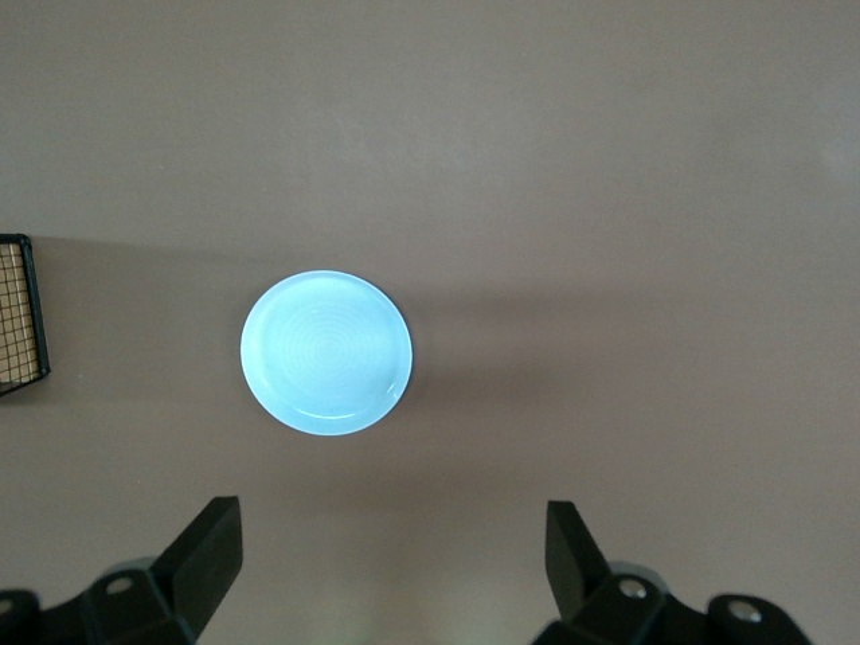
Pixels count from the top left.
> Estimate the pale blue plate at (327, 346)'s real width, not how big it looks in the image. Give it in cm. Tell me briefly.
For the pale blue plate at (327, 346), the width is 18.6 cm.
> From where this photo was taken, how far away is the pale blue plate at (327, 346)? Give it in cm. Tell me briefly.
The distance between the lens and the pale blue plate at (327, 346) is 57.4 cm.
